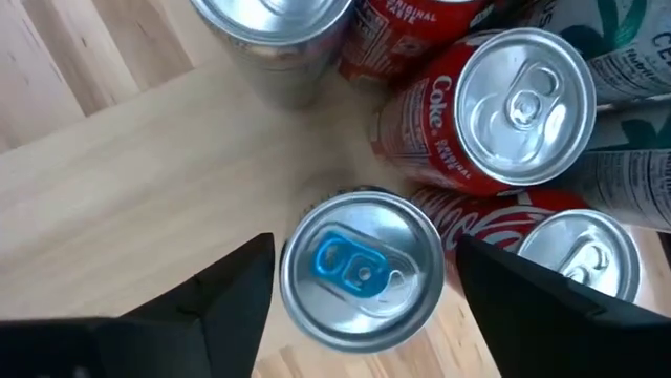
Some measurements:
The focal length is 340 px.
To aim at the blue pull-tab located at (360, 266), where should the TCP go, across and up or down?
0.5 centimetres left and 0.3 centimetres down

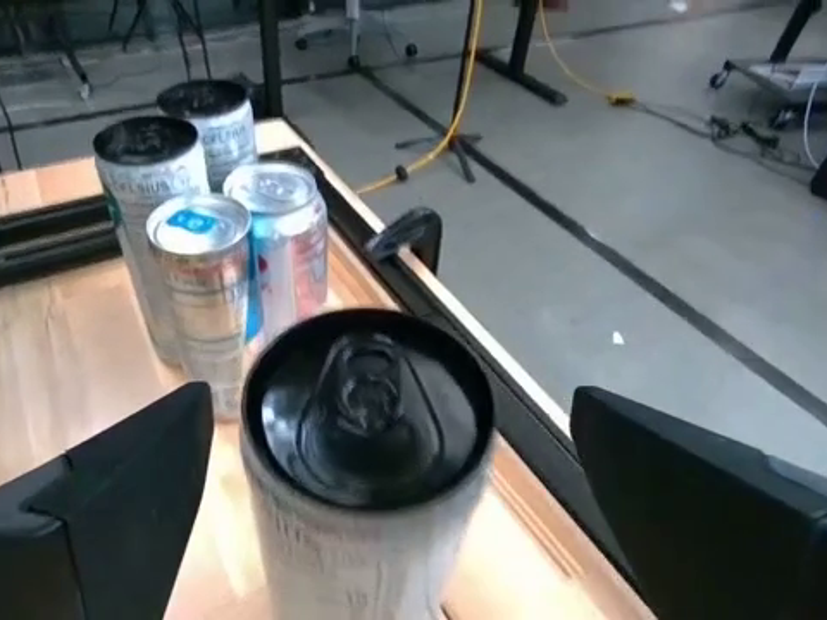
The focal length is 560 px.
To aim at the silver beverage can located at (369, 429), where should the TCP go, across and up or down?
0.7 centimetres left and 0.8 centimetres down

